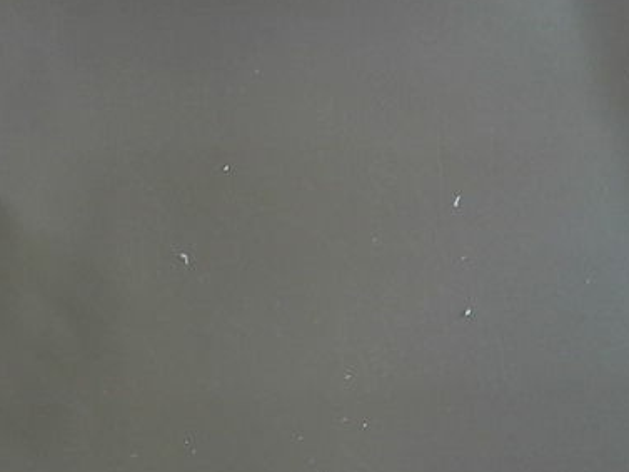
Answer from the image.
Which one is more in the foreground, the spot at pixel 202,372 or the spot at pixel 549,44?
The spot at pixel 202,372
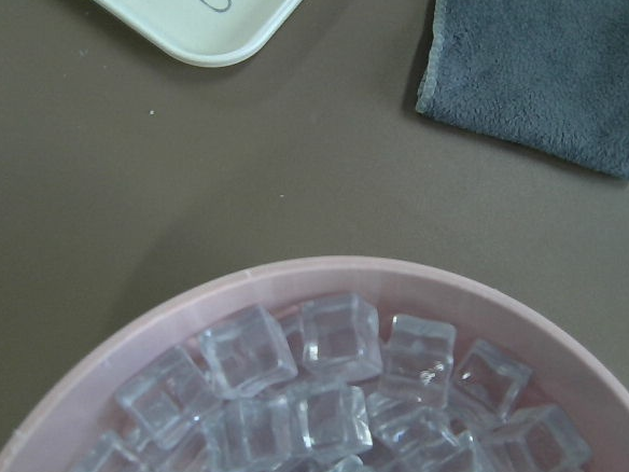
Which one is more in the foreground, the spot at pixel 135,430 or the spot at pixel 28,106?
The spot at pixel 135,430
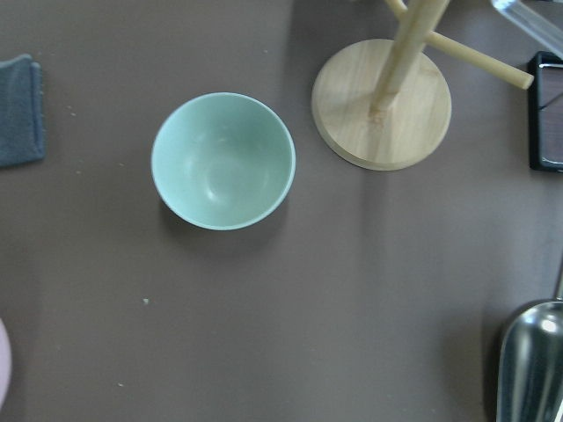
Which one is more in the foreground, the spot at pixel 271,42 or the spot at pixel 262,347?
The spot at pixel 262,347
